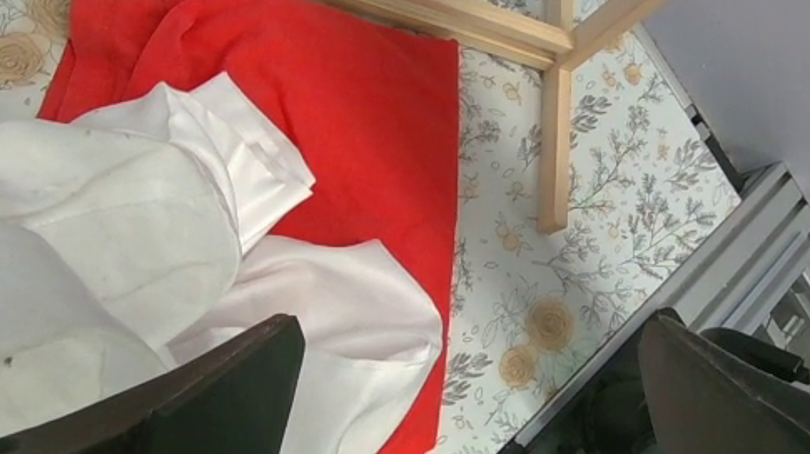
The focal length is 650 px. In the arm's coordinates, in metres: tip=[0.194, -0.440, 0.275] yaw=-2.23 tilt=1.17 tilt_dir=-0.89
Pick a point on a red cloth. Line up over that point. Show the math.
Red cloth: pixel (359, 90)
Going straight down, the gripper lands at: (261, 375)
Error right in the image ≈ 0.043 m
Error up in the image ≈ 0.178 m
Image right, in the arm's axes = (cos(yaw), sin(yaw)) = (cos(-2.23), sin(-2.23)) = (-0.612, -0.790)
Image up, in the arm's axes = (-sin(yaw), cos(yaw)) = (0.790, -0.612)
Move = error right * image right + error up * image up = 0.043 * (-0.612, -0.790) + 0.178 * (0.790, -0.612) = (0.114, -0.143) m
New position = tip + move = (0.194, -0.440) + (0.114, -0.143) = (0.308, -0.583) m
Distance to move = sqrt(0.114^2 + (-0.143)^2) = 0.183 m
Lined up to begin with (within 0.02 m)? 0.183 >= 0.02, so no
